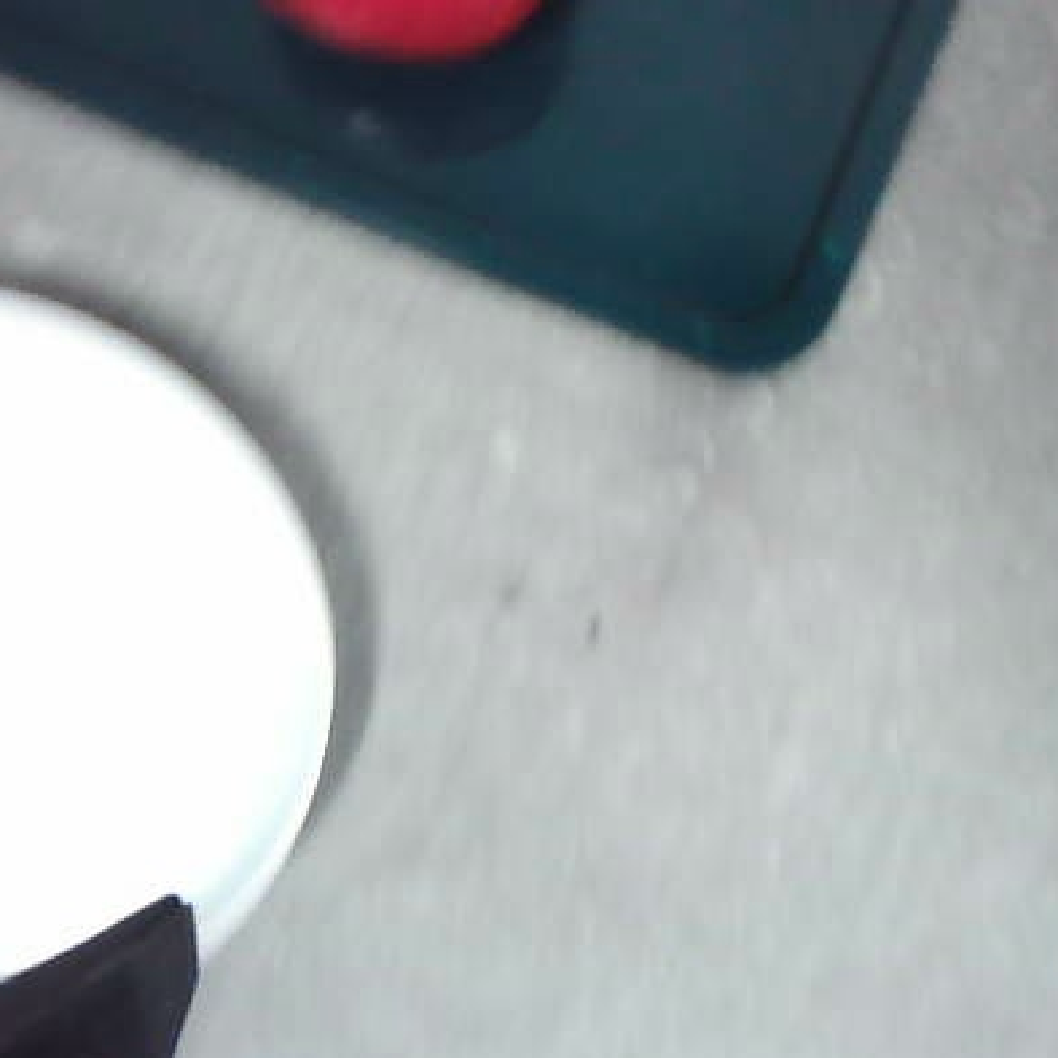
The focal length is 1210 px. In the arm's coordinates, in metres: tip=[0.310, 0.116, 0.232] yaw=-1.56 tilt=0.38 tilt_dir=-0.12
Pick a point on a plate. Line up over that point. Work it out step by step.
Plate: at (4, 618)
Going straight down, the gripper lands at: (596, 751)
Offset right in the picture ≈ -0.150 m
Offset up in the picture ≈ 0.034 m
Picture right, in the arm's axes = (cos(yaw), sin(yaw)) = (cos(-1.56), sin(-1.56)) = (0.011, -1.000)
Picture up, in the arm's axes = (-sin(yaw), cos(yaw)) = (1.000, 0.011)
Move = offset right × picture right + offset up × picture up = -0.150 × (0.011, -1.000) + 0.034 × (1.000, 0.011) = (0.032, 0.150) m
Target = tip + move = (0.310, 0.116) + (0.032, 0.150) = (0.342, 0.266) m
Length of the move = √(0.032² + 0.150²) = 0.153 m
Already lined up (within 0.02 m)? 0.153 ≥ 0.02, so no
